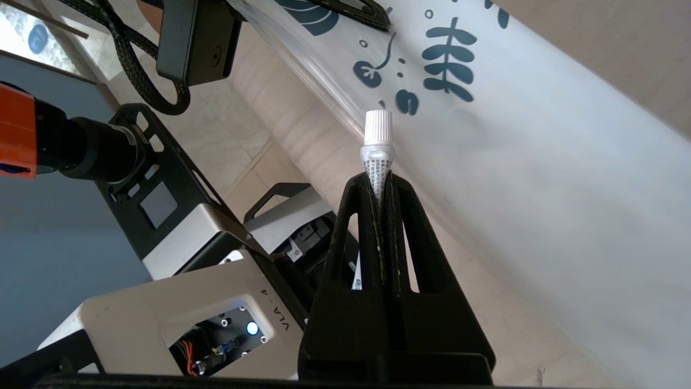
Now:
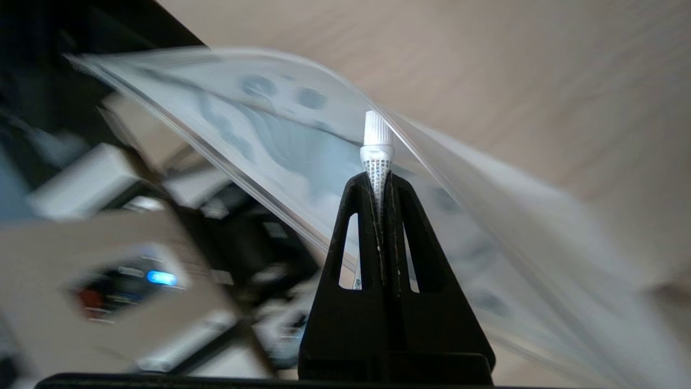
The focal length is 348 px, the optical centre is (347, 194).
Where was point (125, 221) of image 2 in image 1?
[217, 272]
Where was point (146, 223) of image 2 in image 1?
[232, 275]
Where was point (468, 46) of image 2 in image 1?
[568, 49]
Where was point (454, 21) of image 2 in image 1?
[546, 24]
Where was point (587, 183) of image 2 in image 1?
out of view
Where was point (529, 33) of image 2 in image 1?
[651, 18]
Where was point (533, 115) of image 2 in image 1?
[673, 117]
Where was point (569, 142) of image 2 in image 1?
out of view
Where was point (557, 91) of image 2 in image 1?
out of view
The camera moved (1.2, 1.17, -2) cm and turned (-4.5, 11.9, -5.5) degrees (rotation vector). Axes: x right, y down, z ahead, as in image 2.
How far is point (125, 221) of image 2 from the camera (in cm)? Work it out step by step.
In image 1: (217, 272)
Lens distortion: small
Corrected for the turn = (217, 272) rotated by (4.5, -11.9, 5.5) degrees = (122, 233)
Shift in y = 233 - 221 = 12 px
Pixels from centre = 233 - 194 = 39 px
Depth = (focal length * move down - pixels from centre * move ahead) / shift = (348 * 1.17 - 39 * (-2)) / 12 = (407.16 - (-78)) / 12 = 485.16 / 12 = 40.4 cm
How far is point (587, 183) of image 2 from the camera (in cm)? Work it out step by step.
In image 1: out of view, so can't triangulate
Depth ~ 22.7 cm
